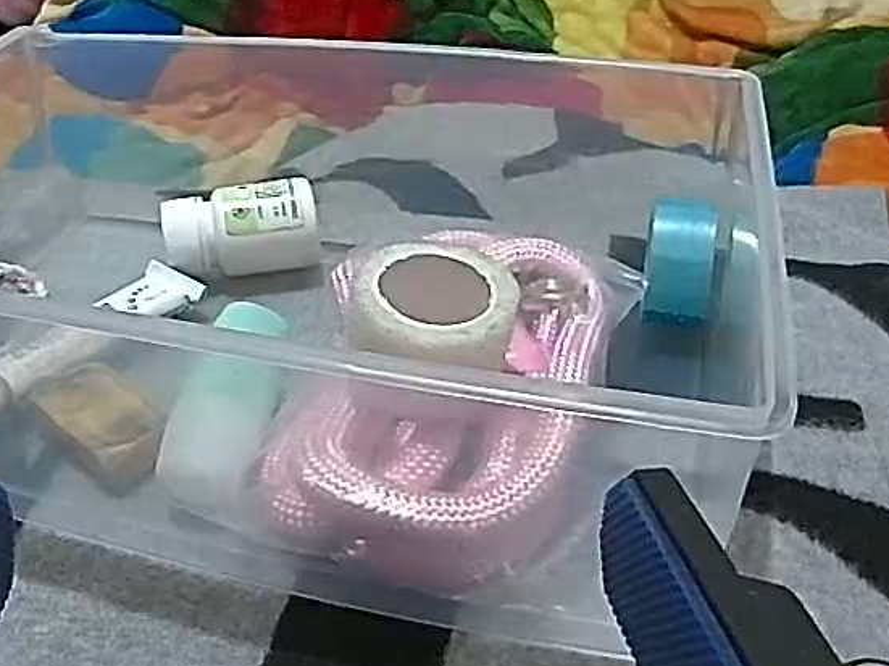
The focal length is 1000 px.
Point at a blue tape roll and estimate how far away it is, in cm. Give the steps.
Pixel: (692, 260)
Edges: (672, 326), (690, 200)
Size in pixels = sqrt((690 - 672)^2 + (326 - 200)^2) = 127 px
Physical size: about 3.6 cm
Distance = focal length * physical size / size in pixels = 1000 * 3.6 / 127 = 28.3 cm
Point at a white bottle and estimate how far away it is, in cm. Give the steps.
Pixel: (244, 224)
Edges: (159, 243), (318, 220)
Size in pixels = sqrt((318 - 159)^2 + (243 - 220)^2) = 161 px
Physical size: about 5.0 cm
Distance = focal length * physical size / size in pixels = 1000 * 5.0 / 161 = 31.1 cm
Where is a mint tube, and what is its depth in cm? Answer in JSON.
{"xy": [220, 418], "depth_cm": 18.8}
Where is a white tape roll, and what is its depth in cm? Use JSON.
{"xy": [429, 300], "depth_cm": 22.7}
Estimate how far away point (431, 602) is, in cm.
19.8
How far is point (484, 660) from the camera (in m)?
0.192
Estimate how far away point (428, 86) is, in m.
0.304
